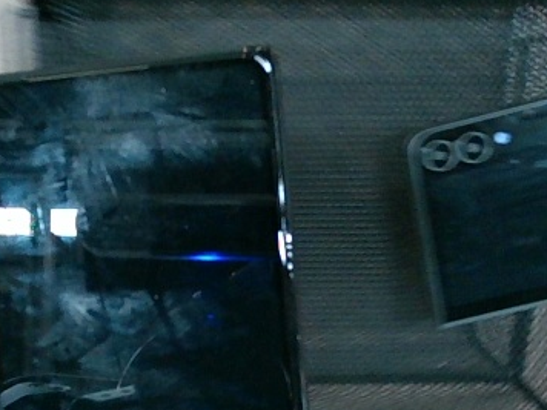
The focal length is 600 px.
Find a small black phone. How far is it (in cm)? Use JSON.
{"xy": [520, 209], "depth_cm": 23.5}
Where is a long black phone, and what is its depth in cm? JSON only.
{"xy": [134, 338], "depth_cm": 14.3}
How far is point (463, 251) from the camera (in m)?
0.239
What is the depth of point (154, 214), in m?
0.139
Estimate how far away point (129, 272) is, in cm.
14.1
